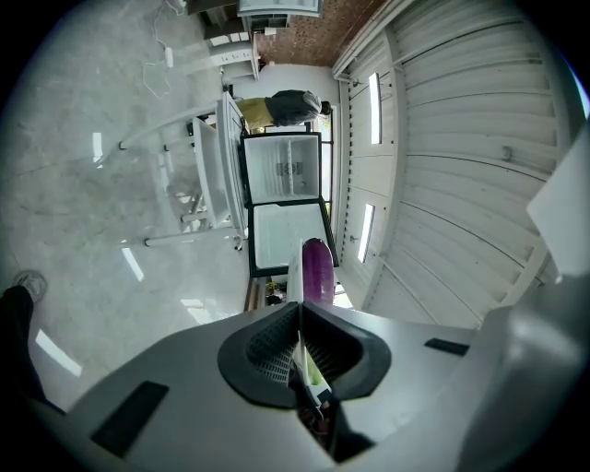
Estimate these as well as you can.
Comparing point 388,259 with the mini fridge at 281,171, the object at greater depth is point 388,259.
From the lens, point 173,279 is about 1.0 meters away.
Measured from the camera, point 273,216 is 0.8 meters away.
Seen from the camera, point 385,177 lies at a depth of 2.2 meters.
